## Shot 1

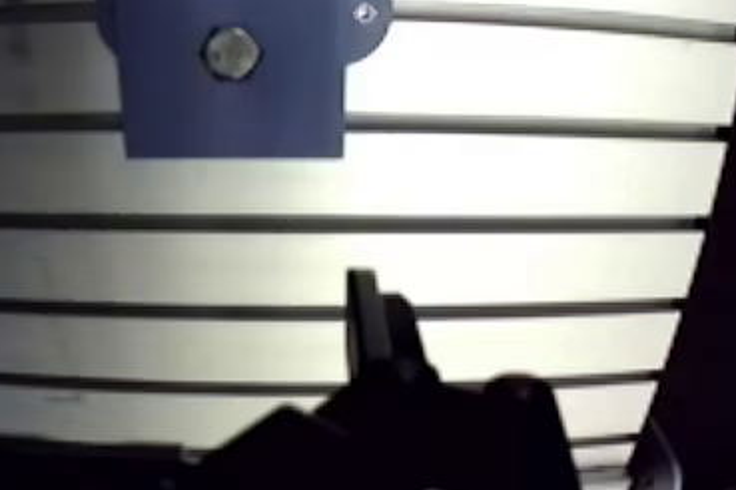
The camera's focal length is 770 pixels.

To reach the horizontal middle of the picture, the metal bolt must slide right.
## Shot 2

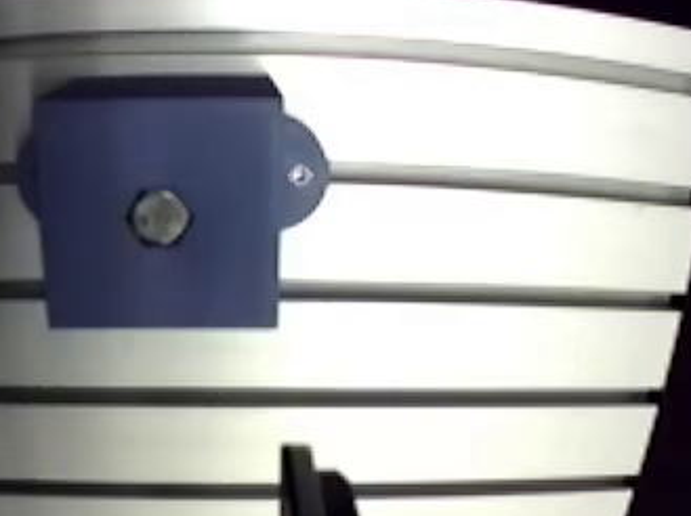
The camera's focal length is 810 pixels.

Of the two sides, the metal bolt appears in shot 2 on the left.
